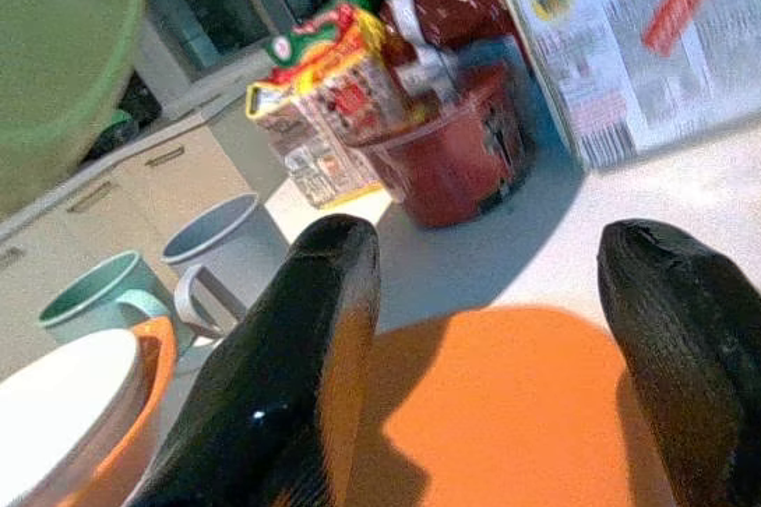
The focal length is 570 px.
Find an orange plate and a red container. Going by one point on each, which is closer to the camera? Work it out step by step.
Orange plate: pixel (504, 426), depth: about 22.0 cm
Red container: pixel (451, 168), depth: about 37.9 cm
Comparison: 22.0 < 37.9
Closer to the camera: orange plate
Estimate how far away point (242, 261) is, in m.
0.39
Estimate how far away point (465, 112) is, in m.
0.36
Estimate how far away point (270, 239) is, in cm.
40.7
